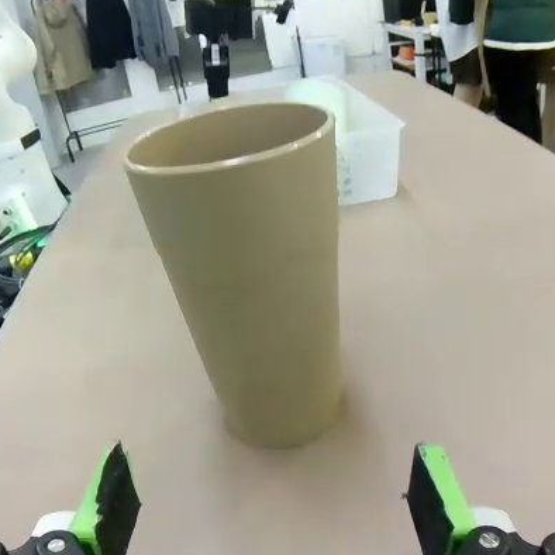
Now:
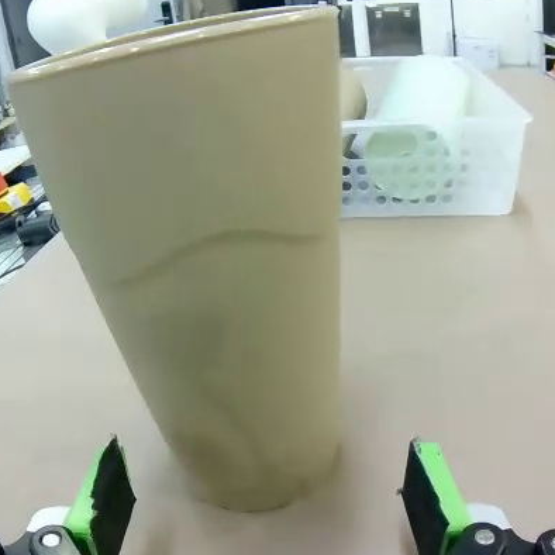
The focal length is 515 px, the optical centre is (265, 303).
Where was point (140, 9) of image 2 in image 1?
[32, 63]
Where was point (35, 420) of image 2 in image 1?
[100, 407]
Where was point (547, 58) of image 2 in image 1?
[391, 45]
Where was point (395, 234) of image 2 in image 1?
hidden
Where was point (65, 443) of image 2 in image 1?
[134, 414]
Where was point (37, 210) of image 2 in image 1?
out of view
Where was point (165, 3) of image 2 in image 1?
hidden
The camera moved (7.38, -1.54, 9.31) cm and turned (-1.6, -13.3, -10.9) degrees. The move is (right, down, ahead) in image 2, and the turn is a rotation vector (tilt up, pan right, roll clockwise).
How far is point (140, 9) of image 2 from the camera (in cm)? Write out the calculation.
In image 1: (32, 63)
Lens distortion: too large to triangulate
Depth by eye: about 78.7 cm
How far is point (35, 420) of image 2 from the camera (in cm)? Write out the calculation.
In image 1: (100, 407)
Lens distortion: too large to triangulate
Depth by eye: about 23.3 cm
